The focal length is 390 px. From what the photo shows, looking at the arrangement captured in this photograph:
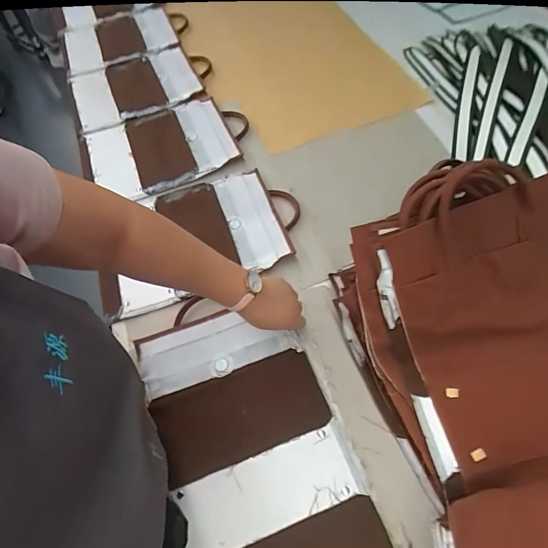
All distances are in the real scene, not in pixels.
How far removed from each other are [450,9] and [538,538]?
129.1 cm

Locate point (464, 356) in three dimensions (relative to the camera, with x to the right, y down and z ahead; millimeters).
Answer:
(245, 106, 506)

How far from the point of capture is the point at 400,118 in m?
0.812

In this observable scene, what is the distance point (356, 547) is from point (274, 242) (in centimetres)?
45.5

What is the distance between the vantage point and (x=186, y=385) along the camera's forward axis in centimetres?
58.4

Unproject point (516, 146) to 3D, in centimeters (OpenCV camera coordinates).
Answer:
(44.3, -23.2, 71.5)

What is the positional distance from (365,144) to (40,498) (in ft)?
2.964

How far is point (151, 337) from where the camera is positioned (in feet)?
2.043

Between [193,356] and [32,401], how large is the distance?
39.0 cm

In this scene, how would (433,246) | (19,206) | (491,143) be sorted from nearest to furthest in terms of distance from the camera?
1. (19,206)
2. (433,246)
3. (491,143)

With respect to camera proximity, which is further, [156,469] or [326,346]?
[326,346]

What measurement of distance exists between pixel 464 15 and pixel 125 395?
4.851 ft

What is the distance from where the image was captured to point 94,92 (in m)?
1.056

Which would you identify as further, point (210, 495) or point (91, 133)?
point (91, 133)

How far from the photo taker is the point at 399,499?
0.498 meters

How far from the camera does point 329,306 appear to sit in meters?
0.633

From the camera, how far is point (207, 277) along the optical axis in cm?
48.0

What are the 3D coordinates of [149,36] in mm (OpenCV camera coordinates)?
(-356, -682, 1124)

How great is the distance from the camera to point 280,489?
50.9 cm

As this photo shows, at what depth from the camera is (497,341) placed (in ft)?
1.627

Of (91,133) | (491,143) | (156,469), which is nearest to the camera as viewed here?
(156,469)

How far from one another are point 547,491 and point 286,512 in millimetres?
289

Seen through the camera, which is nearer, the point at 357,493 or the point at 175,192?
the point at 357,493
